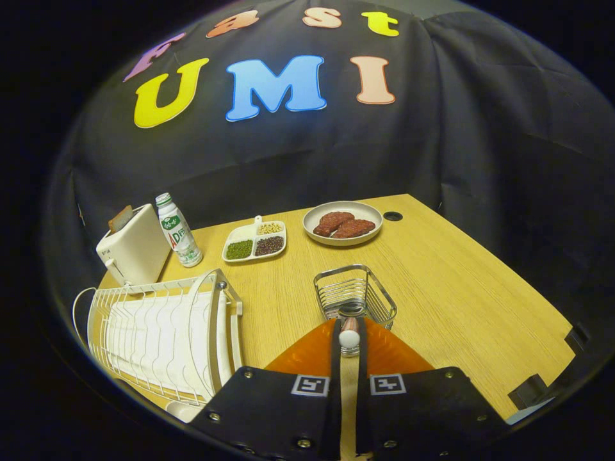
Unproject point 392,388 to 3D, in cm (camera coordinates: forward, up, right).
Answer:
(5.2, -7.0, 2.7)

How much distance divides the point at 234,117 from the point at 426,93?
2.567 feet

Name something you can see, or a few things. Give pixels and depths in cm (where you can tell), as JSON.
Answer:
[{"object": "dish rack", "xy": [159, 333]}, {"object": "counter", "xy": [450, 288], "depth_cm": 27.6}, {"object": "spoon", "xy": [349, 338]}, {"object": "basket", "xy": [355, 292]}]

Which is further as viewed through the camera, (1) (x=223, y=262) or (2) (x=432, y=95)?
(2) (x=432, y=95)

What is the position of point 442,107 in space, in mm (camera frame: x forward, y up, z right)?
(622, 646, 545)

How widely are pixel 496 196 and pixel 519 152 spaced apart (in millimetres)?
228

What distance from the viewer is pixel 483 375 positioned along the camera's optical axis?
4.63 inches

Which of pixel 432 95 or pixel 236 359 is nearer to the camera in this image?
pixel 236 359

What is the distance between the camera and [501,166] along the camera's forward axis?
0.479 metres

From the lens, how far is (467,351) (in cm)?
16.3

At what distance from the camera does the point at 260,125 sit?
0.611 metres

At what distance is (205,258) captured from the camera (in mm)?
471

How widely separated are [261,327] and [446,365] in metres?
0.258

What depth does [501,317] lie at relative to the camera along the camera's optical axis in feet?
0.608

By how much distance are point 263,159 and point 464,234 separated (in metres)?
0.657

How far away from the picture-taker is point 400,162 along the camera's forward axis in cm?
76.8

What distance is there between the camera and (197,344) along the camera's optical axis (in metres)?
0.238

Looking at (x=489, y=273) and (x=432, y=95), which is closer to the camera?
(x=489, y=273)
